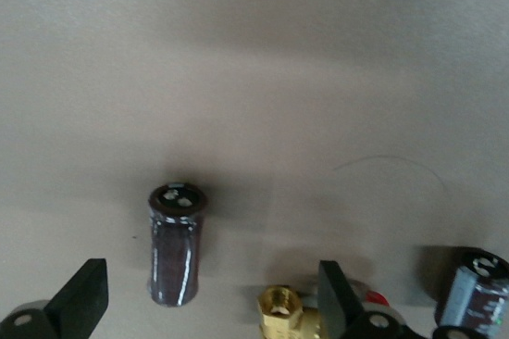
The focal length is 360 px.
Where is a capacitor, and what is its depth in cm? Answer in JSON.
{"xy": [178, 204], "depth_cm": 17.9}
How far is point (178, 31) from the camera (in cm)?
16.6
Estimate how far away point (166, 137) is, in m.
0.187
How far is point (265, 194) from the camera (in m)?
0.197
